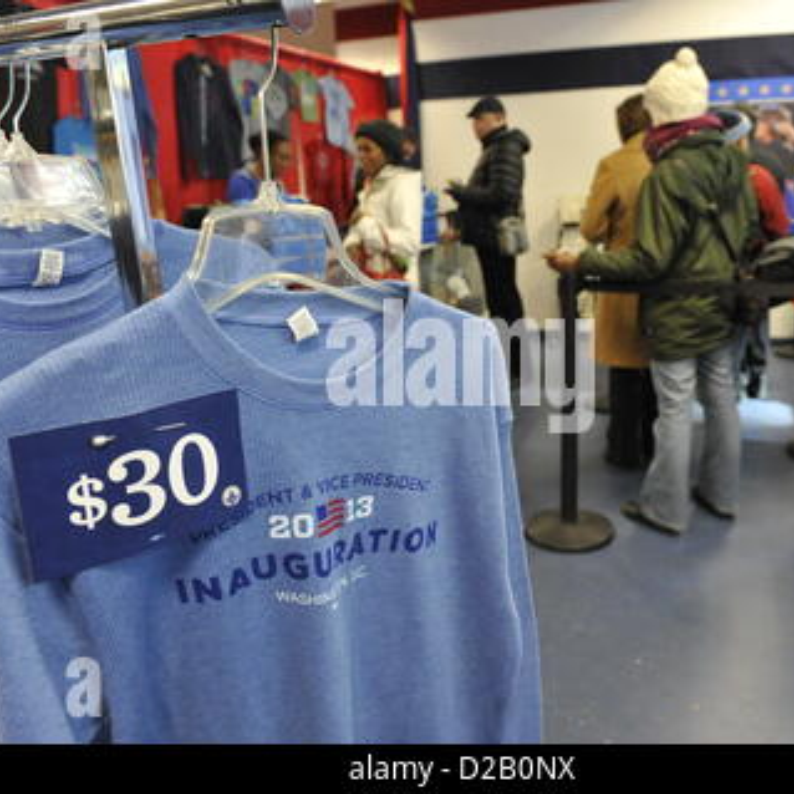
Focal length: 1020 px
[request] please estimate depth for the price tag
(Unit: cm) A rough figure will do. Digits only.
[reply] 127
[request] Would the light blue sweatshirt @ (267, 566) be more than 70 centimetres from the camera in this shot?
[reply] Yes
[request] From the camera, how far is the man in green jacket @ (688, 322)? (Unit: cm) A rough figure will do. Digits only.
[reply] 407
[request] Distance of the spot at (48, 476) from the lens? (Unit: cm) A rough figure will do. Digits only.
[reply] 121
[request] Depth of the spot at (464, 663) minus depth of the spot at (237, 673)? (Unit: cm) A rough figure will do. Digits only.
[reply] 21
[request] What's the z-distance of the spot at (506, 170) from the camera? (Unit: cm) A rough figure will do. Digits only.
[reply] 441
